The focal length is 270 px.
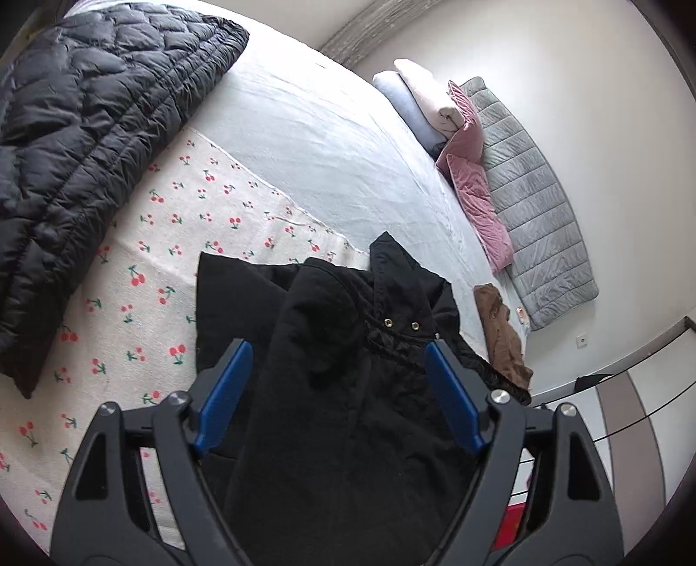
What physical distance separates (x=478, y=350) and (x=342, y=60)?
2246 mm

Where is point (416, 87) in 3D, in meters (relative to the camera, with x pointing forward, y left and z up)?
(1.133, -0.416, 1.002)

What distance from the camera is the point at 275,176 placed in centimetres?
33.5

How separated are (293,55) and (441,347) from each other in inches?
36.26

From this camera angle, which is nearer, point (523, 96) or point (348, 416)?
point (348, 416)

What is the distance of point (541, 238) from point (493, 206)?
419mm

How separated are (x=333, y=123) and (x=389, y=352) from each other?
0.526 m

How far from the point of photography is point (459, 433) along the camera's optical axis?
2.72 inches

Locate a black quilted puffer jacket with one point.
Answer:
(78, 144)

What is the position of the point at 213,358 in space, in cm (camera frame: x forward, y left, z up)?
(14.9, 7.8, -5.2)

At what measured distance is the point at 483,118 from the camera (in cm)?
138.8

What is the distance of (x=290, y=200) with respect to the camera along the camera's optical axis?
33.6cm

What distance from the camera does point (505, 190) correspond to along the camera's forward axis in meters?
1.403

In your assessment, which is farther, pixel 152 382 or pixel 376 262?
pixel 376 262

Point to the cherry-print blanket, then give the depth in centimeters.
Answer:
[131,270], 15.8 centimeters

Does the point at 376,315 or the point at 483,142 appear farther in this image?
the point at 483,142

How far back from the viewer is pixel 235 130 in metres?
0.315

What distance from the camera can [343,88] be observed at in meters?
0.792

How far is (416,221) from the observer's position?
64.9 centimetres
